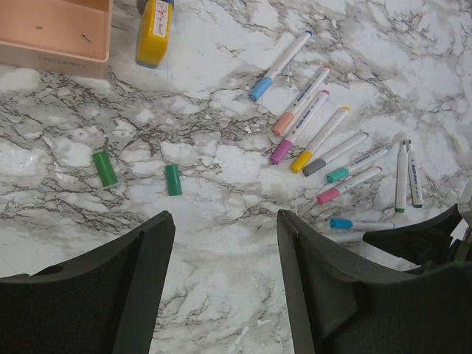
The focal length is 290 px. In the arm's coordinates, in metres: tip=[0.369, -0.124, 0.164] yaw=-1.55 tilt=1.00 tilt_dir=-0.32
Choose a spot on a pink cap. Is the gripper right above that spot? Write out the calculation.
Pink cap: pixel (285, 145)
Where the gripper would land: (158, 205)
Gap right in the picture ≈ 0.143 m
Gap up in the picture ≈ 0.067 m
Picture right, in the arm's axes = (cos(yaw), sin(yaw)) = (cos(-1.55), sin(-1.55)) = (0.021, -1.000)
Picture up, in the arm's axes = (-sin(yaw), cos(yaw)) = (1.000, 0.021)
Move = gap right × picture right + gap up × picture up = 0.143 × (0.021, -1.000) + 0.067 × (1.000, 0.021) = (0.070, -0.142) m
New position = tip + move = (0.369, -0.124) + (0.070, -0.142) = (0.439, -0.266) m
Length of the move = √(0.070² + (-0.142)²) = 0.158 m
Lined up (within 0.02 m)? 0.158 ≥ 0.02, so no
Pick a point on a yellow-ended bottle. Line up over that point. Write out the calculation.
Yellow-ended bottle: pixel (155, 27)
Where the gripper would land: (158, 205)
Gap right in the picture ≈ -0.017 m
Gap up in the picture ≈ 0.143 m
Picture right, in the arm's axes = (cos(yaw), sin(yaw)) = (cos(-1.55), sin(-1.55)) = (0.021, -1.000)
Picture up, in the arm's axes = (-sin(yaw), cos(yaw)) = (1.000, 0.021)
Move = gap right × picture right + gap up × picture up = -0.017 × (0.021, -1.000) + 0.143 × (1.000, 0.021) = (0.143, 0.020) m
New position = tip + move = (0.369, -0.124) + (0.143, 0.020) = (0.512, -0.104) m
Length of the move = √(0.143² + 0.020²) = 0.144 m
Lined up before moving (within 0.02 m)? 0.144 ≥ 0.02, so no
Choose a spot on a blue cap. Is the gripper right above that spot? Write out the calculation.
Blue cap: pixel (264, 82)
Where the gripper would land: (158, 205)
Gap right in the picture ≈ 0.112 m
Gap up in the picture ≈ 0.135 m
Picture right, in the arm's axes = (cos(yaw), sin(yaw)) = (cos(-1.55), sin(-1.55)) = (0.021, -1.000)
Picture up, in the arm's axes = (-sin(yaw), cos(yaw)) = (1.000, 0.021)
Move = gap right × picture right + gap up × picture up = 0.112 × (0.021, -1.000) + 0.135 × (1.000, 0.021) = (0.137, -0.109) m
New position = tip + move = (0.369, -0.124) + (0.137, -0.109) = (0.506, -0.233) m
Length of the move = √(0.137² + (-0.109)²) = 0.175 m
Lined up (within 0.02 m)? 0.175 ≥ 0.02, so no
